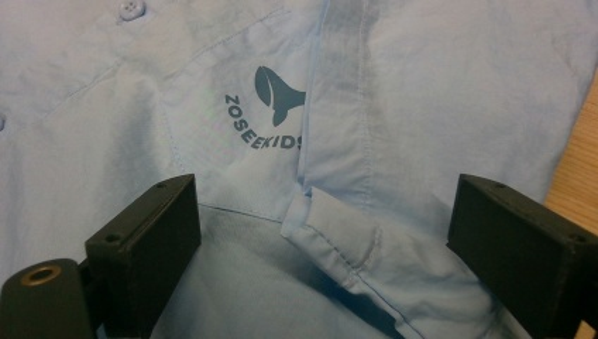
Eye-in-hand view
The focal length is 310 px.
> How far off is the point at (107, 259) from whoever took this picture?
a: 0.064 metres
b: 0.037 metres
c: 0.111 metres
d: 0.192 metres
a
> What depth does the camera see the point at (126, 295) at?
a: 0.027 metres
b: 0.102 metres
c: 0.066 metres
d: 0.042 metres
c
> Range to the point at (107, 253)?
a: 0.134 metres
b: 0.063 metres
c: 0.030 metres
b
